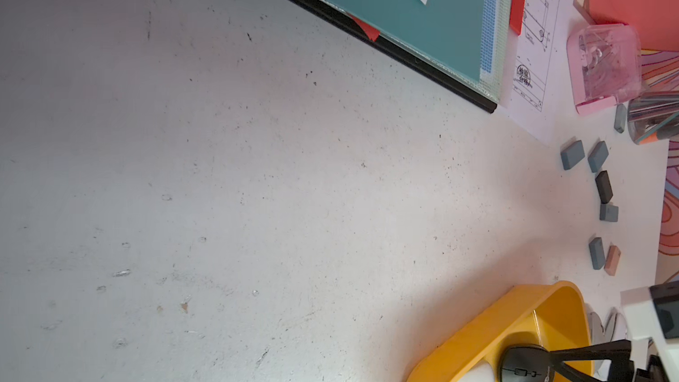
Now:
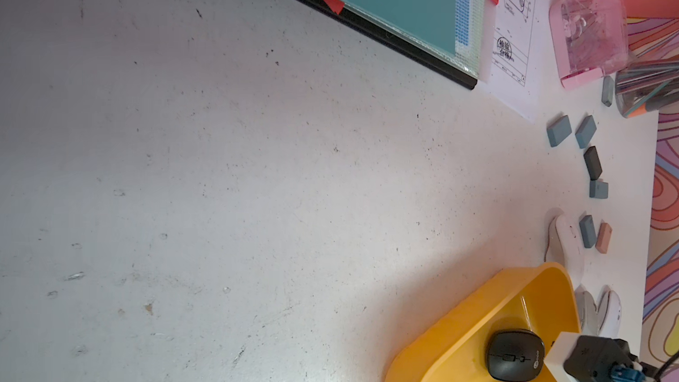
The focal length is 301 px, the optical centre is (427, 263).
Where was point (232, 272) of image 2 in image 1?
[261, 277]
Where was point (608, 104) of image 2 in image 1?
[620, 130]
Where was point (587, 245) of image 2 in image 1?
[595, 266]
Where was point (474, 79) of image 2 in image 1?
[494, 104]
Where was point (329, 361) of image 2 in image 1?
[345, 367]
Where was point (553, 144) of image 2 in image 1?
[566, 167]
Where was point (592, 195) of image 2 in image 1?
[602, 218]
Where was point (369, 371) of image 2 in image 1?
[381, 379]
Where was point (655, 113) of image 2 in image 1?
[666, 141]
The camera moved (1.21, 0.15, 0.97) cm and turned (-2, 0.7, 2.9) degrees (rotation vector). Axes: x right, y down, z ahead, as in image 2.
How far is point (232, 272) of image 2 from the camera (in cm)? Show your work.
Same point in image 1: (261, 277)
Lens distortion: small
Without the rotation = (261, 277) rotated by (2, -0.7, -2.9) degrees = (257, 275)
Shift in x = 257 - 232 = 25 px
Pixels from centre = 257 - 427 = -170 px
Depth = (focal length * move right - pixels from centre * move ahead) / shift = (301 * 1.21 - (-170) * 0.97) / 25 = (364.21 - (-164.9)) / 25 = 529.11 / 25 = 21.2 cm
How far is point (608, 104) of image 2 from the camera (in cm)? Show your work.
Same point in image 1: (620, 130)
Lens distortion: small, but non-square pixels can throw off triangulation
Estimated depth: about 50.2 cm
